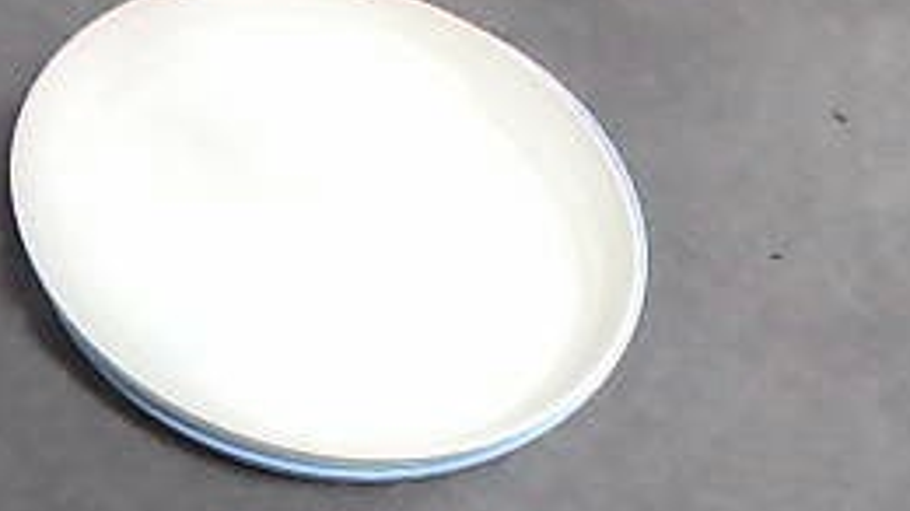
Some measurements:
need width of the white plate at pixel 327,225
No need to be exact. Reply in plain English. About 21 cm.
